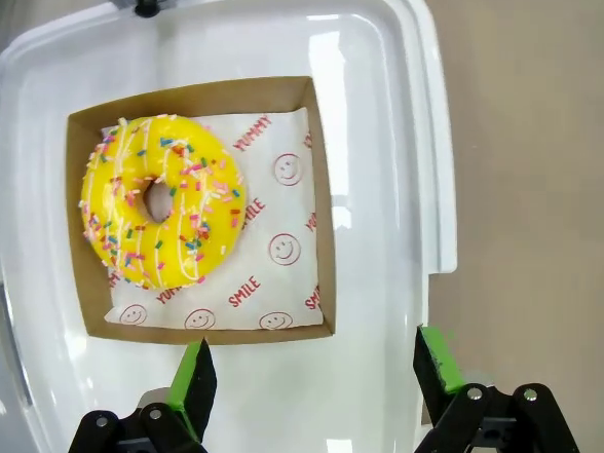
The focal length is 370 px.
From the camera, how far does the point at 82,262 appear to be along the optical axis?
7.42 inches

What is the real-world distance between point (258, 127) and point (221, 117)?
22 mm

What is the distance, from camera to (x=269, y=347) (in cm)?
21.3

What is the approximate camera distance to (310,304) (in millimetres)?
206

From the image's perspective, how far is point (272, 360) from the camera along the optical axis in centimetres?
21.4

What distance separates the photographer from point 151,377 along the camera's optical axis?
8.59 inches

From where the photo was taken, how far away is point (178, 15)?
0.192m

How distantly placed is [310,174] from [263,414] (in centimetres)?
15.2

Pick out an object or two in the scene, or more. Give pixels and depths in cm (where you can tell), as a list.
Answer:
- brown carton (310,215): 20.5 cm
- donut (161,217)

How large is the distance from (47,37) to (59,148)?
3.18 inches

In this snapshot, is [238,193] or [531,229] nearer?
[238,193]

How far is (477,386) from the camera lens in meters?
0.094

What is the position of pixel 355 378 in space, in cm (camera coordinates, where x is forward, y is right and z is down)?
(21.2, 3.3, 9.2)

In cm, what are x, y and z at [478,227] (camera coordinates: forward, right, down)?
(21.0, 10.8, 0.1)

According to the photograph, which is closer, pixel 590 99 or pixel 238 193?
pixel 238 193

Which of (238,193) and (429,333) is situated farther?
(238,193)

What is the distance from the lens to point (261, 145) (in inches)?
8.01

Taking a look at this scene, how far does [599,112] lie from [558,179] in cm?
7.2
